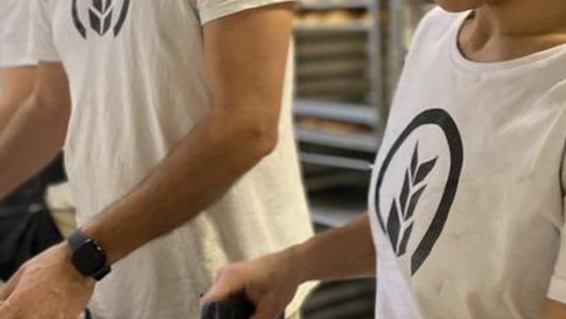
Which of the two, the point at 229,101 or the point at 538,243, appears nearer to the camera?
the point at 538,243

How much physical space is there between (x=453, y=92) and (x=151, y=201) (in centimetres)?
43

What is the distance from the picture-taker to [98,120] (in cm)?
128

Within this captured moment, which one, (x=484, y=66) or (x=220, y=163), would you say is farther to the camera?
(x=220, y=163)

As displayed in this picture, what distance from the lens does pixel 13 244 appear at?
1773 millimetres

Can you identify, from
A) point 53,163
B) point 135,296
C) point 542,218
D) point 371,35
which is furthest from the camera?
point 371,35

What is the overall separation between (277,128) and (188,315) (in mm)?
288

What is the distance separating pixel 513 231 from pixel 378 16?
2296 millimetres

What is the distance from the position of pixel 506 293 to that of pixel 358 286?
3.05 meters

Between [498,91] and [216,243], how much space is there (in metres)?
0.58

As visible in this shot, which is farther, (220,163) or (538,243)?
(220,163)

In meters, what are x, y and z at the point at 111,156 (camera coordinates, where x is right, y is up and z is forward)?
(-0.24, 0.00, 1.26)

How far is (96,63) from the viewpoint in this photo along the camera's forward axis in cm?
127

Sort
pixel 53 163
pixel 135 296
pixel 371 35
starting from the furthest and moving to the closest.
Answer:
pixel 371 35, pixel 53 163, pixel 135 296

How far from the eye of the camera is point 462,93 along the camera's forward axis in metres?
0.82

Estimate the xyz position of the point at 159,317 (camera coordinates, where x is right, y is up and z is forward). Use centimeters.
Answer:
(-17, -22, 125)

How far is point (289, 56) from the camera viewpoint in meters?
1.25

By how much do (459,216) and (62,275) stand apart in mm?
487

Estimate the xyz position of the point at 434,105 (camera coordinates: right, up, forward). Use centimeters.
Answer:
(14, 5, 85)

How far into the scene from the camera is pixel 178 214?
3.69 ft

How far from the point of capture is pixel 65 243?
3.52 ft

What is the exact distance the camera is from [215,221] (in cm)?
125

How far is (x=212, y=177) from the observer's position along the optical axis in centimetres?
114
